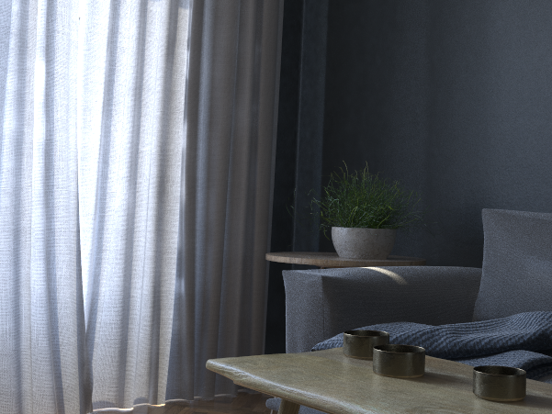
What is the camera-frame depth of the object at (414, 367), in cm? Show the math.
Edge pixels: (342, 343), (526, 389)
True span parallel to the image plane ≈ 25.6 cm
Span in pixels = √((526 − 342)² + (389 − 343)²) = 190 px
Focal length ≈ 810 px
Depth = focal length × true span / span in pixels = 810 × 25.6 / 190 = 109.1 cm
